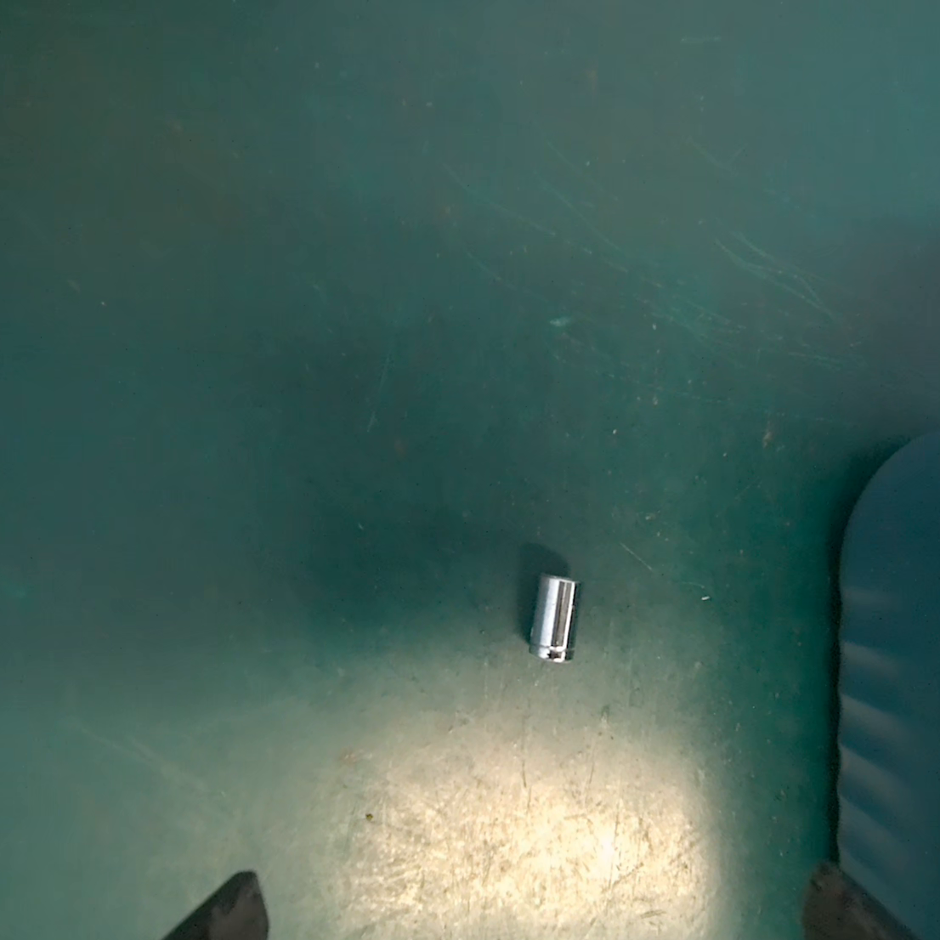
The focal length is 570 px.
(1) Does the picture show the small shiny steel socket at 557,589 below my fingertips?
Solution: no
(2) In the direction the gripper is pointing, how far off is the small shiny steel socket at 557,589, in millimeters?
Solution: roughly 66 millimeters
